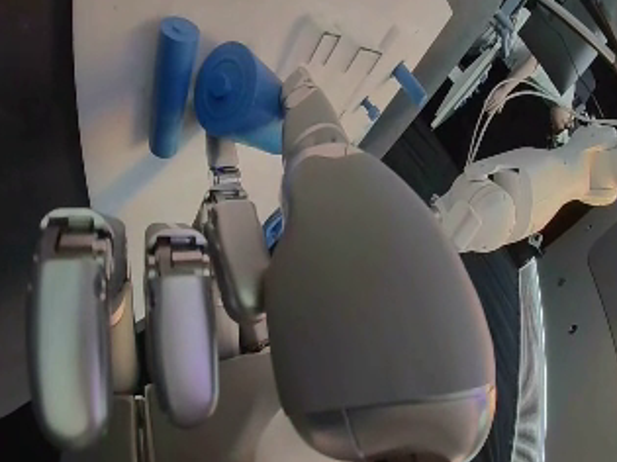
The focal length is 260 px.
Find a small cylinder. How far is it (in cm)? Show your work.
Location: (173, 89)
Endpoints: (163, 158), (181, 18)
Span in pixels = sqrt((181 - 163)**2 + (158 - 18)**2) = 141 px
Actual span ~ 4.9 cm
Depth = focal length * actual span / span in pixels = 260 * 4.9 / 141 = 9.0 cm
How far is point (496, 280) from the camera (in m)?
1.634
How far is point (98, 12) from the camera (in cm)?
6.6
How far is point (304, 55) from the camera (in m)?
0.142
